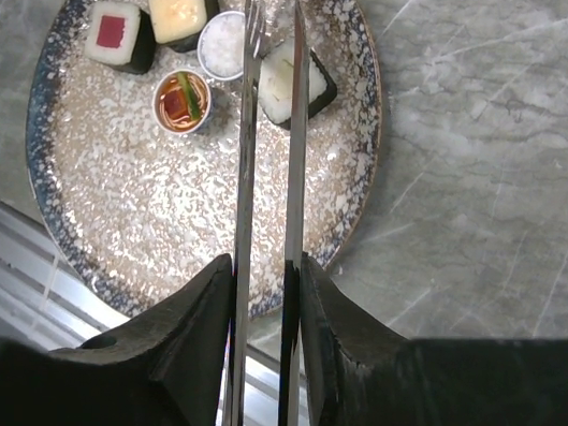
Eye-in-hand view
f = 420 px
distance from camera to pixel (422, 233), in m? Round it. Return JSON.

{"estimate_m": 0.25}

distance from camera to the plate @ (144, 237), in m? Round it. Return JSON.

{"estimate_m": 0.31}

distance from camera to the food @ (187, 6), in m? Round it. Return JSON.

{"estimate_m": 0.26}

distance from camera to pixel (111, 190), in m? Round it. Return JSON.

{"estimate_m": 0.32}

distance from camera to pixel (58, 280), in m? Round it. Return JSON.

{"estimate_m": 0.35}

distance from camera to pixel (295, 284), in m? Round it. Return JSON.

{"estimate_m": 0.14}

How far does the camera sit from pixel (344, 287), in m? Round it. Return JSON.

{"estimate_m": 0.27}

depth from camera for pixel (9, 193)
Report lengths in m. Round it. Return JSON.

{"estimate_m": 0.36}

